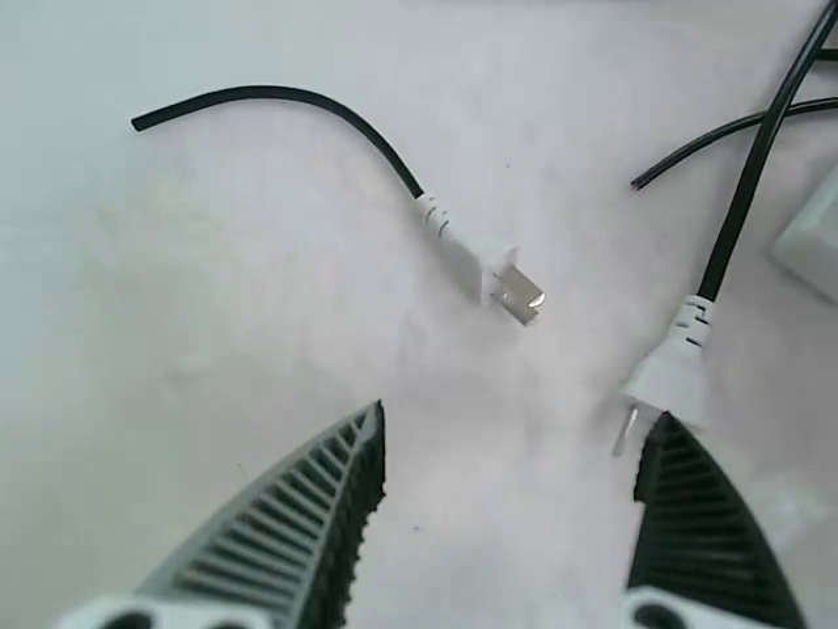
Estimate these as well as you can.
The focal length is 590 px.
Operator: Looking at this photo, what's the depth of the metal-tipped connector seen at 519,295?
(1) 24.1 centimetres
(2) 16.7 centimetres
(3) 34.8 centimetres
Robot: 2
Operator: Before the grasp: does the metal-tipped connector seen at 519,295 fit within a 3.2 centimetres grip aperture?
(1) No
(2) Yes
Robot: 2
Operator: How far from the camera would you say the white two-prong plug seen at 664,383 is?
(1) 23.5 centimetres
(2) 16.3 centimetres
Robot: 2
